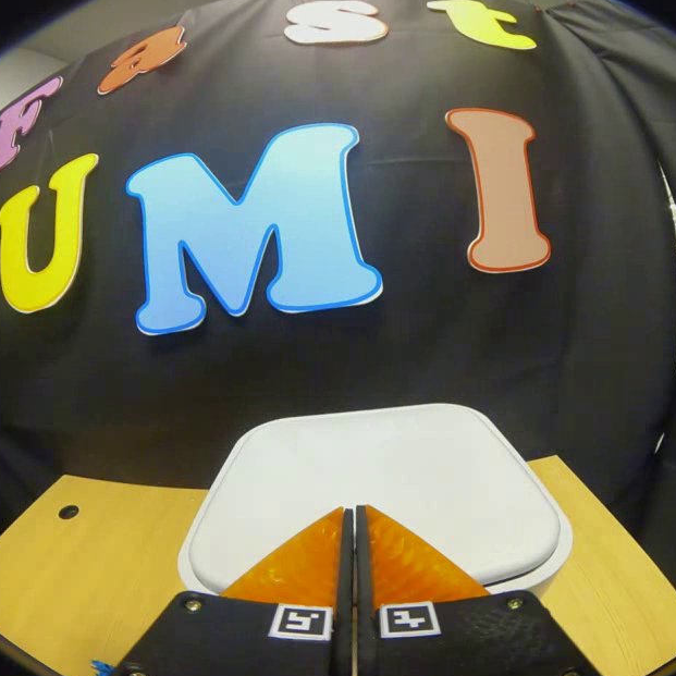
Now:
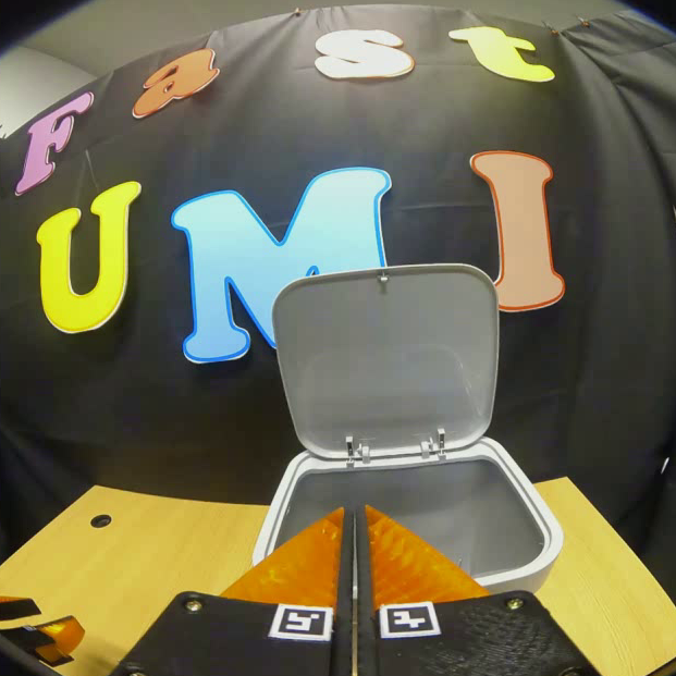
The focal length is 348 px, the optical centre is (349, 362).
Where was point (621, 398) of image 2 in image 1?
[612, 371]
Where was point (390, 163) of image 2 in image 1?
[359, 120]
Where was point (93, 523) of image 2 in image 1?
[61, 514]
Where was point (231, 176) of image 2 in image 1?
[189, 141]
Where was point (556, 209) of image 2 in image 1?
[540, 168]
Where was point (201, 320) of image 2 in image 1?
[154, 289]
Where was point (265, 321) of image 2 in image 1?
[223, 287]
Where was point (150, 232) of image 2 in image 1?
[106, 203]
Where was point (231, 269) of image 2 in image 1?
[185, 232]
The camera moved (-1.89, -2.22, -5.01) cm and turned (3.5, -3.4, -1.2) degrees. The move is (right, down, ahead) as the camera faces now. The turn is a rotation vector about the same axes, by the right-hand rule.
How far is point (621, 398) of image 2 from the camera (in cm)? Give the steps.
Same point in image 1: (612, 371)
Lens distortion: too large to triangulate
Depth by eye ≈ 52.2 cm
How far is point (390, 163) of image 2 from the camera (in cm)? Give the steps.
Same point in image 1: (359, 120)
Lens distortion: too large to triangulate
Depth by eye ≈ 46.3 cm
